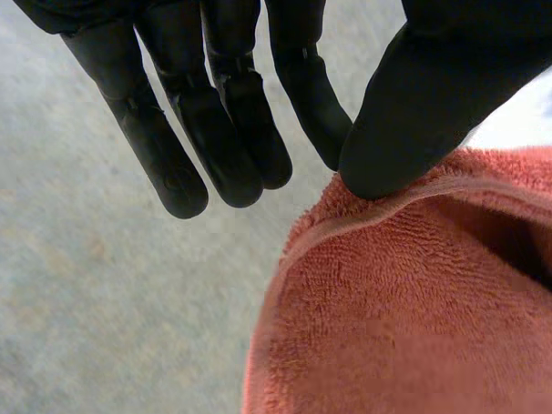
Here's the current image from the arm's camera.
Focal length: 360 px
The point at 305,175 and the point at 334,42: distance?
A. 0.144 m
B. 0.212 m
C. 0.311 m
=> C
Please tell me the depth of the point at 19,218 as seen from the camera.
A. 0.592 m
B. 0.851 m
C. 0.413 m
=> A
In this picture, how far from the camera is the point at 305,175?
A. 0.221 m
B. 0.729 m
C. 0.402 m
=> B
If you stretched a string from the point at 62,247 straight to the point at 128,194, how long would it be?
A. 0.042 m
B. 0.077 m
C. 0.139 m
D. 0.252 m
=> C
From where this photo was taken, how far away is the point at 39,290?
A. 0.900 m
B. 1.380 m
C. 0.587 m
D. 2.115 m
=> C
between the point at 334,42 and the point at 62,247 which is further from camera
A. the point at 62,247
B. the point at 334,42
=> B
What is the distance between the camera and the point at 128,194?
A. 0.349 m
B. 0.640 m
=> B
